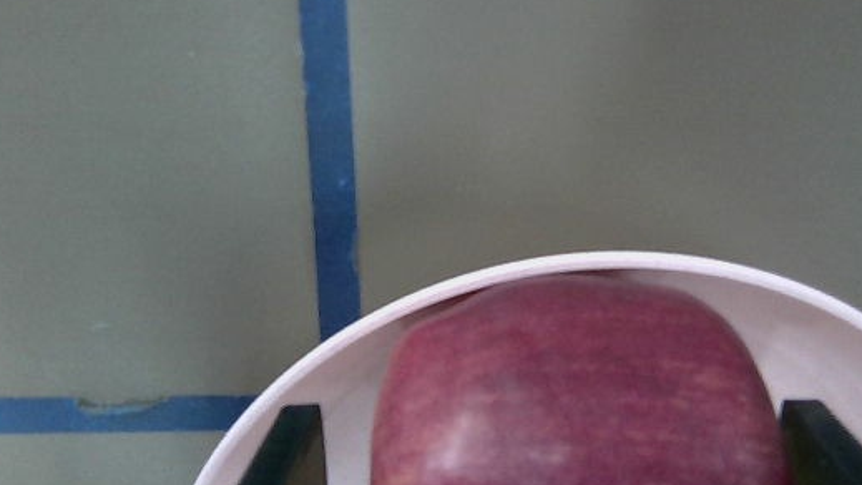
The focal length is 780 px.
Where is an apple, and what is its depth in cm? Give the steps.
Location: (582, 480)
Opposite edges: (372, 456), (783, 456)
Size in the image = 783 − 372 = 411 px
Physical size ≈ 6.2 cm
Distance = focal length × physical size / size in the image = 780 × 6.2 / 411 = 11.8 cm
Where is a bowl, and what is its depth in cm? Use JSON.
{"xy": [817, 347], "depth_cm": 17.0}
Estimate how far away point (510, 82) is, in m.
0.166
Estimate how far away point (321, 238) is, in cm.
17.5
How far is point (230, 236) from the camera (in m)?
0.174
